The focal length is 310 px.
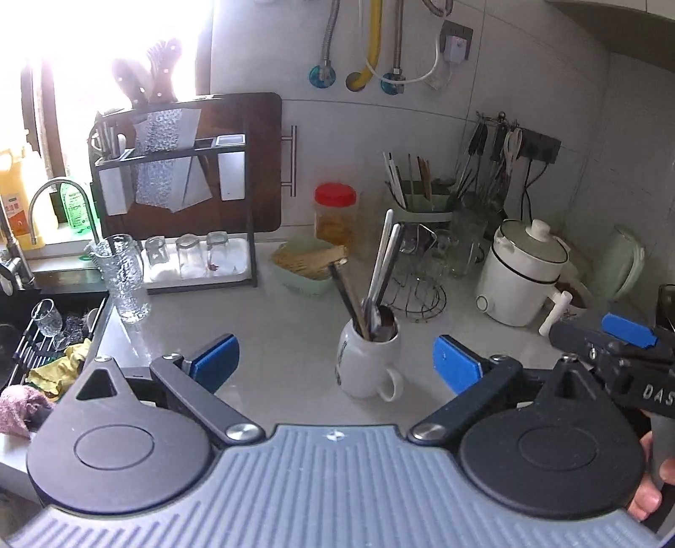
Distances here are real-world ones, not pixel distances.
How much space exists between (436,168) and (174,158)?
625mm

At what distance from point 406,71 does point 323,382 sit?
2.172ft

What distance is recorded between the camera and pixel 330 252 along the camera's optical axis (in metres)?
0.63

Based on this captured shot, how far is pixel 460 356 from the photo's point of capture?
0.372 feet

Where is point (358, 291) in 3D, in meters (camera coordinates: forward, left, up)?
(0.673, -0.046, -0.055)

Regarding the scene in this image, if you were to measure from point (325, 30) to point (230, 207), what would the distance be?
423 millimetres

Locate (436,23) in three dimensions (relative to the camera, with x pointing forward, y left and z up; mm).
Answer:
(542, -228, 555)

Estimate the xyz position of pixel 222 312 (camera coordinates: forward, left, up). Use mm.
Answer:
(583, 220, -91)

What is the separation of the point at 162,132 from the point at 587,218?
52.63 inches

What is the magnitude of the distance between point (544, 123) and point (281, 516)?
1085mm

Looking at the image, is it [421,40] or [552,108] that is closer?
[421,40]

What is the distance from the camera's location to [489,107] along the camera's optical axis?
69.8 centimetres

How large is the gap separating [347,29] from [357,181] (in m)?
0.37

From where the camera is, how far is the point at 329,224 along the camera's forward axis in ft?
2.32

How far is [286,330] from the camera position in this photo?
56.5 centimetres

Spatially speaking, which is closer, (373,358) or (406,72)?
(373,358)

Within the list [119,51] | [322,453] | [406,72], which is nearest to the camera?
[322,453]

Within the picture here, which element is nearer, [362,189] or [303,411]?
[303,411]

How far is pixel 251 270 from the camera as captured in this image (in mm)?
631

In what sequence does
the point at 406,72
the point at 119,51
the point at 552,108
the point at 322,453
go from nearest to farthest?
the point at 322,453
the point at 119,51
the point at 406,72
the point at 552,108

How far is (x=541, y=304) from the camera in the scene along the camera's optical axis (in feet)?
1.90

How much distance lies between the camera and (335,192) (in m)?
0.68

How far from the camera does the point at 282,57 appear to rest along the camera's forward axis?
541 mm
